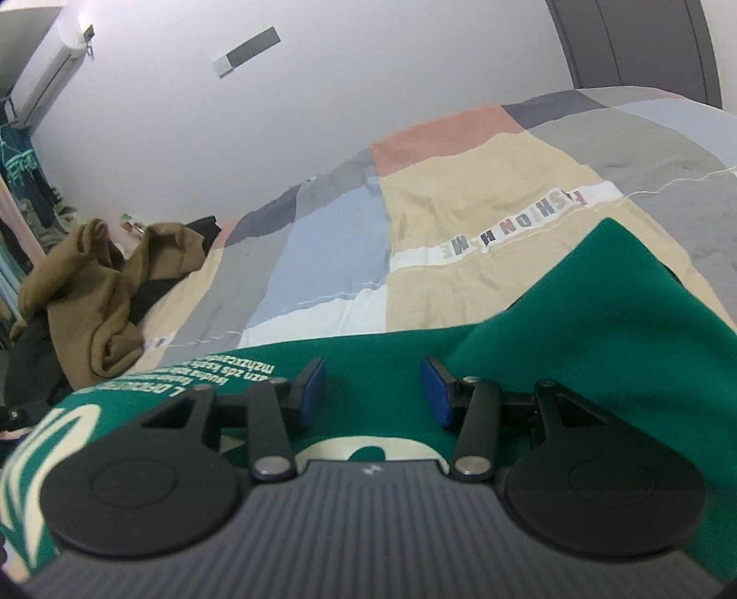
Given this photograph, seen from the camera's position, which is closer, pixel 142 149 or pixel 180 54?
pixel 180 54

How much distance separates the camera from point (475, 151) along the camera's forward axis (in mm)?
402

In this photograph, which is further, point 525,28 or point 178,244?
point 525,28

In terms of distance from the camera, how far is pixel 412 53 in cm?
118.2

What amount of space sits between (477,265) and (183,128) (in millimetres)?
1611

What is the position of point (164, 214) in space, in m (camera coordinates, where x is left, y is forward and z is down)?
(1.099, 1.549, -0.389)

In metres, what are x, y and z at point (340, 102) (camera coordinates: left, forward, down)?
(0.138, 1.302, -0.784)

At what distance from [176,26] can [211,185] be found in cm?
84.0

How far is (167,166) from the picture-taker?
4.609 feet

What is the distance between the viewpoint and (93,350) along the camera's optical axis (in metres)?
0.37

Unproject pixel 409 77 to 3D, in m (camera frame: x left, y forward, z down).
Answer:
(-0.153, 1.244, -0.881)

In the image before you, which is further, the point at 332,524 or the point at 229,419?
the point at 229,419

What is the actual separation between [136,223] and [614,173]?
2032 mm

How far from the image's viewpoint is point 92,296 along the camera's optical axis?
43.4 centimetres

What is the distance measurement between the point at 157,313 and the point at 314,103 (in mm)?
1162

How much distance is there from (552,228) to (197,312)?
1.377 feet

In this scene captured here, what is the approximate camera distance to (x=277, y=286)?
14.32 inches

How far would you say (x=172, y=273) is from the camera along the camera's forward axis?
0.54m

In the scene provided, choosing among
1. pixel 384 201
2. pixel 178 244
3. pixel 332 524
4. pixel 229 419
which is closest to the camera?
pixel 332 524

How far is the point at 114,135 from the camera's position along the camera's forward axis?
4.162ft

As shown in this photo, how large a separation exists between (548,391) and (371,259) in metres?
0.25

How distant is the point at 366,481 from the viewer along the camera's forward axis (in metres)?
0.05

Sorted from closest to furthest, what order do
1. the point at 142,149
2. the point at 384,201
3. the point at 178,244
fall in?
1. the point at 384,201
2. the point at 178,244
3. the point at 142,149
